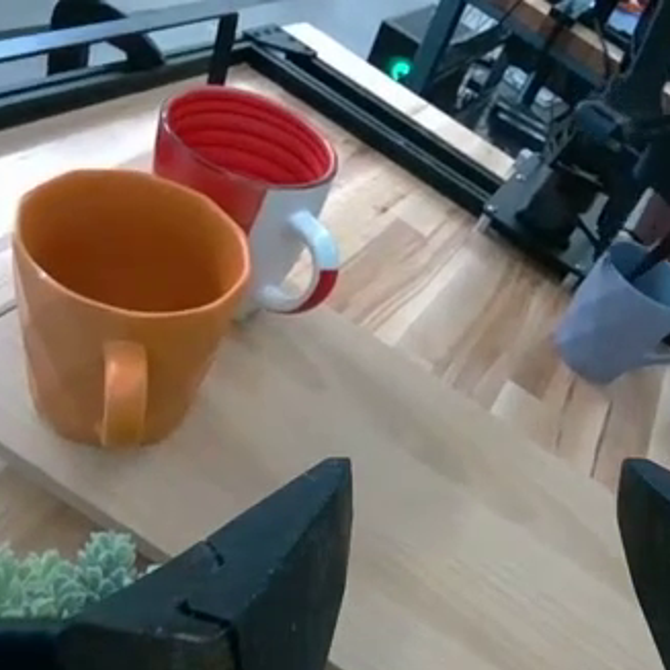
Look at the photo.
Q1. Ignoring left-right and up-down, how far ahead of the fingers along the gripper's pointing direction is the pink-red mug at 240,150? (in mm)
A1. Approx. 288 mm.

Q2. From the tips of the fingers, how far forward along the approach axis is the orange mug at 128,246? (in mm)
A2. Approx. 198 mm.

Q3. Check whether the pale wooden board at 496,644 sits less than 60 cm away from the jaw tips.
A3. Yes.

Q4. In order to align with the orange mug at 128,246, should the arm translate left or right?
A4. Left.

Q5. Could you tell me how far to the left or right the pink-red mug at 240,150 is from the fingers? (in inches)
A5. 4.7 in left.

